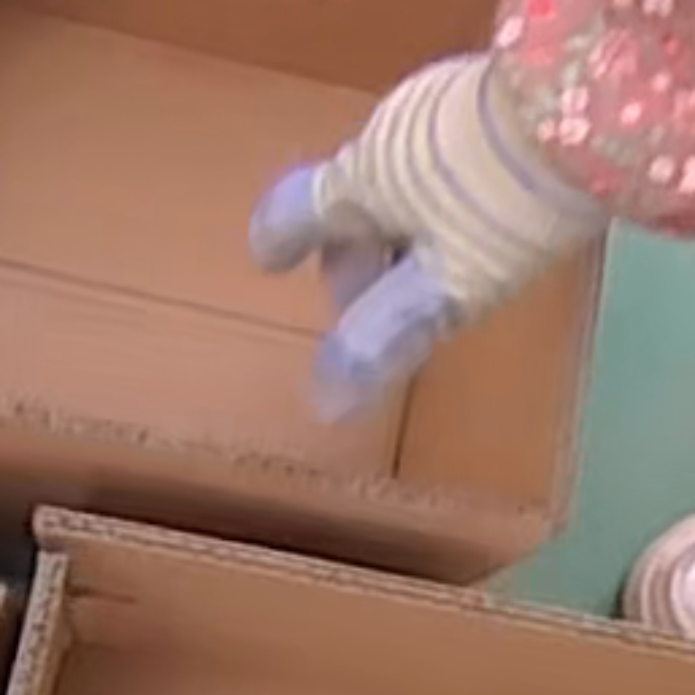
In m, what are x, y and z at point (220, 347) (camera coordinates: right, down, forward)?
(-0.063, 0.000, 0.909)

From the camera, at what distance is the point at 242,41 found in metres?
0.94

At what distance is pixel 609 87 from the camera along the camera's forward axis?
0.43 metres

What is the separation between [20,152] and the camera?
0.92 meters

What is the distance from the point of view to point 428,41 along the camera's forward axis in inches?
35.59

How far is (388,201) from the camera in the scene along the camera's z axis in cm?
49.2

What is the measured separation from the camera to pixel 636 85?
1.410 ft

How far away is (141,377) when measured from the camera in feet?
2.94

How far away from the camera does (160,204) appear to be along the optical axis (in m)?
0.93

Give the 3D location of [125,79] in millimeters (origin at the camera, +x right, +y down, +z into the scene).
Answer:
(-117, -141, 953)

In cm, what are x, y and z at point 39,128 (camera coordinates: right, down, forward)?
(-15.8, -11.2, 92.7)

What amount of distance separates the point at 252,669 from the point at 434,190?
425mm

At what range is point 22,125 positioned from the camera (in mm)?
925
